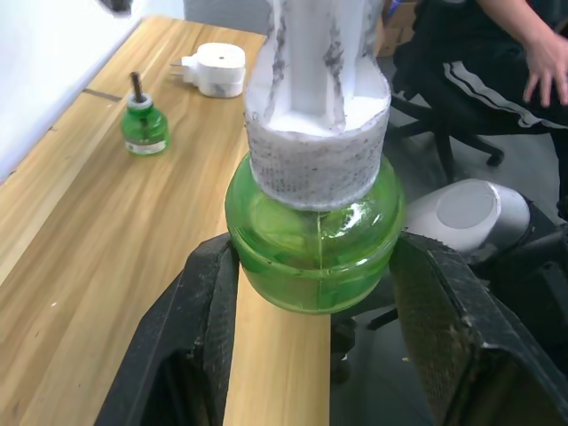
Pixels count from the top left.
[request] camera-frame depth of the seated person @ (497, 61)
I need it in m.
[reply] 0.880 m
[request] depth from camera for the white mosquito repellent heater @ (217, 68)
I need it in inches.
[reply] 15.6 in
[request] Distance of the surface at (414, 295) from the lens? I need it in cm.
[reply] 7.8 cm
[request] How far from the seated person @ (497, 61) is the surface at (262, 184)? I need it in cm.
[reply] 104.8 cm
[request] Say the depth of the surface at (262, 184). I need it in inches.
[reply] 2.7 in
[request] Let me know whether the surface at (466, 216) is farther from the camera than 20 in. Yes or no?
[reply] no
